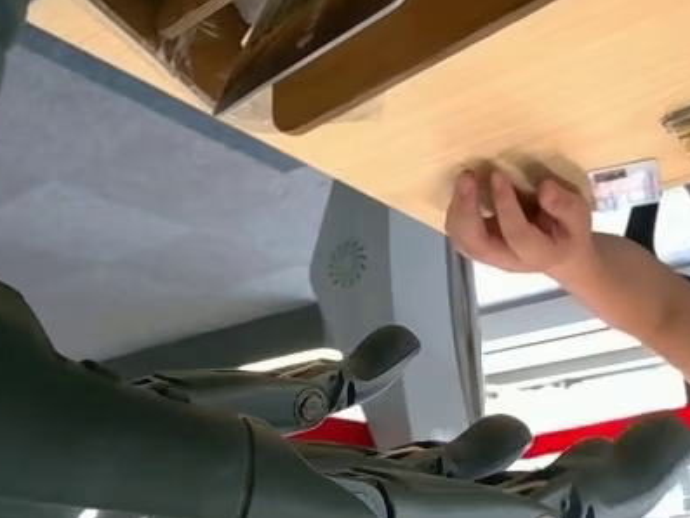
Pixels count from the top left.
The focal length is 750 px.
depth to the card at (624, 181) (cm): 57
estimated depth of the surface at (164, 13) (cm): 21
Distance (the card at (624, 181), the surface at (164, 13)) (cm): 45
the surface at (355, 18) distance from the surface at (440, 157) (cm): 40
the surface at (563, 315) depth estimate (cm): 339
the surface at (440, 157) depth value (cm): 53
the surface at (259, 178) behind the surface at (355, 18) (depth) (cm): 210
